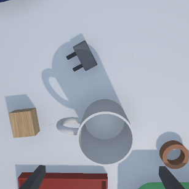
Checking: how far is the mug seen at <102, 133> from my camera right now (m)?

0.349 m

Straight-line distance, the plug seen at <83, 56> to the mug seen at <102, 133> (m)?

0.140 m

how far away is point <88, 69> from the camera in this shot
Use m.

0.326 m

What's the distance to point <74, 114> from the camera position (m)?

0.350 m

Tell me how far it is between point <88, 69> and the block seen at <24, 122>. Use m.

0.143 m

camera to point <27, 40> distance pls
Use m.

0.334 m

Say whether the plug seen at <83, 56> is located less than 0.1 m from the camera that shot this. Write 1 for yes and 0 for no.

0

